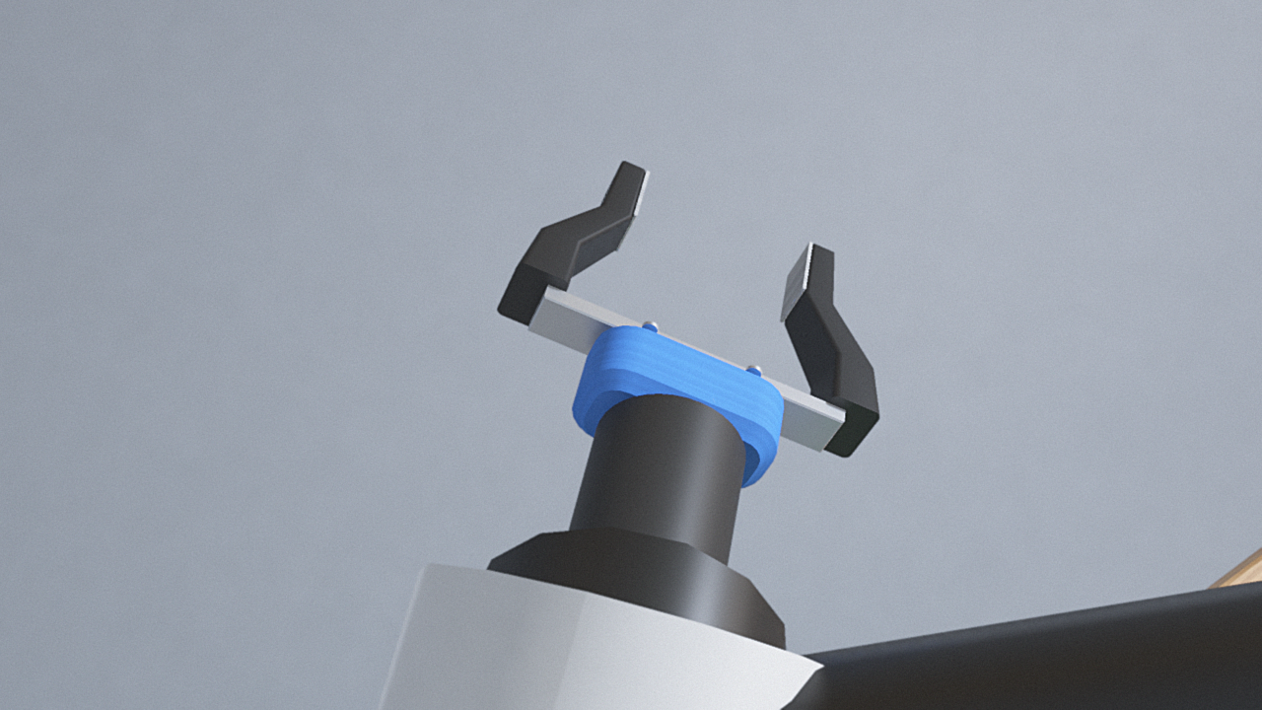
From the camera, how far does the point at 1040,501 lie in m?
1.663

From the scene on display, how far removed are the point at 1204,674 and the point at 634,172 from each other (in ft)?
0.893

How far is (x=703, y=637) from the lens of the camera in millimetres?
310

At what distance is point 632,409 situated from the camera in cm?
43.0

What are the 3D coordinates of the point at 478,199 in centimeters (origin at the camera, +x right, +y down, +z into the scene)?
(-17.3, -17.6, 175.3)

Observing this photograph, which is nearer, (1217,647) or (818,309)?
(1217,647)

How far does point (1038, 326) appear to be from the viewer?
1714mm

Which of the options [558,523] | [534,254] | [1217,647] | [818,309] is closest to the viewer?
[1217,647]

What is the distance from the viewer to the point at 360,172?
1.761 meters

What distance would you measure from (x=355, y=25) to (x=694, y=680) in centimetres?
160.3

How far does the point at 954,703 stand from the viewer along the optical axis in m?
0.301

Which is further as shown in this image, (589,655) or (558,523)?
(558,523)

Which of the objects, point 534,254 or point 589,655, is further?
point 534,254

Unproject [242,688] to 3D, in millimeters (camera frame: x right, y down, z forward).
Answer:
(-406, 348, 1610)

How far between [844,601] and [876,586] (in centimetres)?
3.7

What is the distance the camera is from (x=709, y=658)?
310mm

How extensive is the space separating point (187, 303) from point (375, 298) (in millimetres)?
209

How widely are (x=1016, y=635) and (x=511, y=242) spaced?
1452mm

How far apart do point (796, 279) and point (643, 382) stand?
0.325 ft

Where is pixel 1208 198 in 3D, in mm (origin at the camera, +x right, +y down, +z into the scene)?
(656, -178, 1754)

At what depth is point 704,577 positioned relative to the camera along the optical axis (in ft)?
1.201

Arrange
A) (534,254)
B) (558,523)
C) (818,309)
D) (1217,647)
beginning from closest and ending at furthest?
(1217,647) → (534,254) → (818,309) → (558,523)

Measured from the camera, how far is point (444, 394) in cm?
169.3
